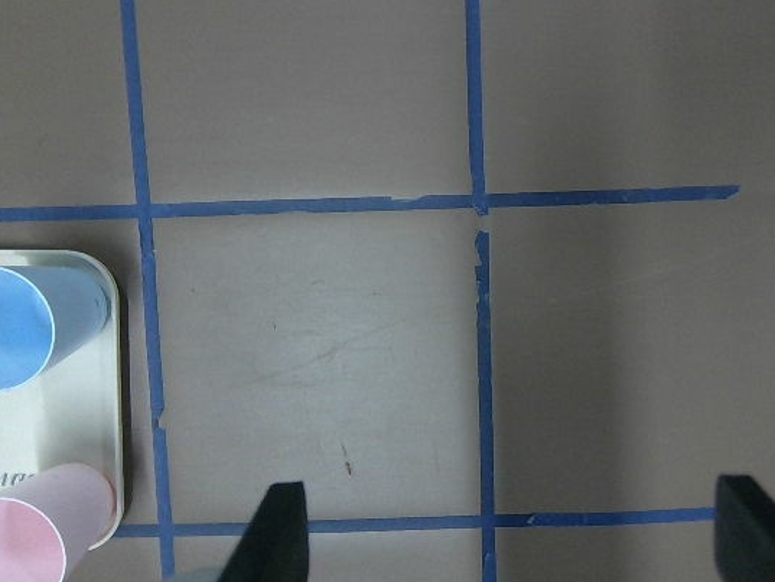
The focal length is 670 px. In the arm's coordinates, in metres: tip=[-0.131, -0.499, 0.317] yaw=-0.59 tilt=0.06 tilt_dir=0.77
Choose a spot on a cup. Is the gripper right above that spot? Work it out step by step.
Cup: at (49, 311)
Going straight down, the gripper lands at: (471, 308)
Error right in the picture ≈ -0.254 m
Error up in the picture ≈ 0.016 m
Picture right, in the arm's axes = (cos(yaw), sin(yaw)) = (cos(-0.59), sin(-0.59)) = (0.831, -0.556)
Picture up, in the arm's axes = (-sin(yaw), cos(yaw)) = (0.556, 0.831)
Move = error right × picture right + error up × picture up = -0.254 × (0.831, -0.556) + 0.016 × (0.556, 0.831) = (-0.202, 0.155) m
Target = tip + move = (-0.131, -0.499) + (-0.202, 0.155) = (-0.333, -0.344) m
Distance to move = √((-0.202)² + 0.155²) = 0.255 m
Lined up (within 0.02 m)? 0.255 ≥ 0.02, so no
